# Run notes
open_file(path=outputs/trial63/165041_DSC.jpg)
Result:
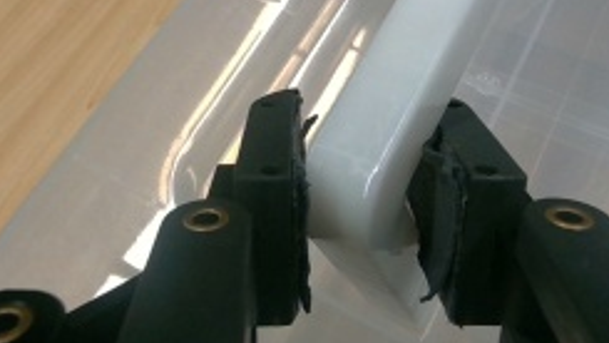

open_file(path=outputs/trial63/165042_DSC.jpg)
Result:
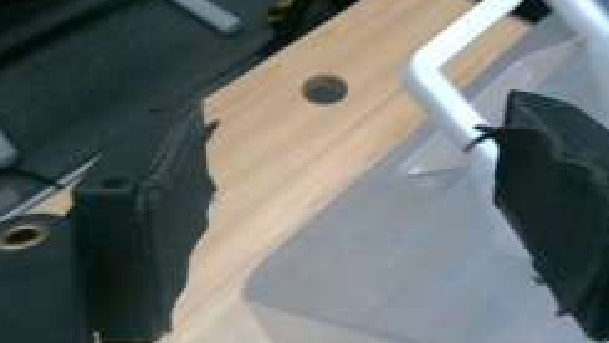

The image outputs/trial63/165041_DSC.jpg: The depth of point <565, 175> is 29.8 centimeters.
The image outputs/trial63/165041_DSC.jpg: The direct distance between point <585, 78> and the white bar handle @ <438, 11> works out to 24.9 centimeters.
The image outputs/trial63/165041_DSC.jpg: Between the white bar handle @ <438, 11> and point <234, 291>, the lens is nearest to point <234, 291>.
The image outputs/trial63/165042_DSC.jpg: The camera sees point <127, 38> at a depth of 178.1 centimeters.
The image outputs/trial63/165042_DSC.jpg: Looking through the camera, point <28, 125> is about 153.9 centimeters away.
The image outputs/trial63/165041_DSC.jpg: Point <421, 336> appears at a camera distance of 27.8 centimeters.
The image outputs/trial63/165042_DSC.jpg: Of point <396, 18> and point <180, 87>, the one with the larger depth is point <180, 87>.
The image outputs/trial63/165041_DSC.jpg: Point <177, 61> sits 36.8 centimeters from the camera.
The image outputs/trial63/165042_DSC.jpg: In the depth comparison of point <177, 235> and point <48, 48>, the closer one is point <177, 235>.
